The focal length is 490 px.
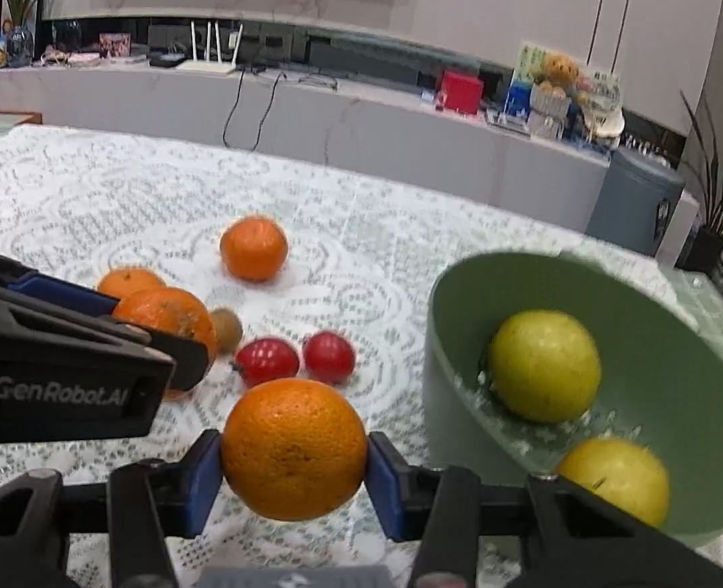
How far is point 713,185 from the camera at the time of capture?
1.465 m

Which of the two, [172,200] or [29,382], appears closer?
[29,382]

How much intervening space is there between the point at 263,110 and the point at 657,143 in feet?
4.823

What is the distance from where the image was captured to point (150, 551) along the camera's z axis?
0.197ft

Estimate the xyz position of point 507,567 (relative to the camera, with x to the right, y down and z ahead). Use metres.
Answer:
(0.072, 0.125, 0.203)

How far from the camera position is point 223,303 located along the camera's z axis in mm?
330

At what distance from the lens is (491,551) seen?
0.208m

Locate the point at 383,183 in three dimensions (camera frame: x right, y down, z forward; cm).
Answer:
(2.7, -12.7, 57.5)

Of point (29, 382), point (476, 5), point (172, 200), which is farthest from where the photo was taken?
point (476, 5)

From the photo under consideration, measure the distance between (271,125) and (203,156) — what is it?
3.599ft

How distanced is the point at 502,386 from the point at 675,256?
5.596 ft

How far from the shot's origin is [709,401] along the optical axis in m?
0.239

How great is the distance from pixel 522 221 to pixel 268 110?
1.217 metres

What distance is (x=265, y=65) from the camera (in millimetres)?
1681

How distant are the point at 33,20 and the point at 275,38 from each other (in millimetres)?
1126

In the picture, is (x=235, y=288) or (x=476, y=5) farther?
(x=476, y=5)

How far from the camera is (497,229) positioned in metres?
0.527

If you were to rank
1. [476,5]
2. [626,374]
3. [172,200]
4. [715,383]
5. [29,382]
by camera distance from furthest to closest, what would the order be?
1. [476,5]
2. [172,200]
3. [626,374]
4. [715,383]
5. [29,382]

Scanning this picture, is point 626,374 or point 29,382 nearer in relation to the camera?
point 29,382

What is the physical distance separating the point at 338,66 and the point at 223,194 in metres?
1.475

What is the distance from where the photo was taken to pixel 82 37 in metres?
1.782

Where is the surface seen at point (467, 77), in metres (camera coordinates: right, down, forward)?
(0.377, -0.736, 1.589)

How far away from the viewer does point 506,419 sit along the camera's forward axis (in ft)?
0.939
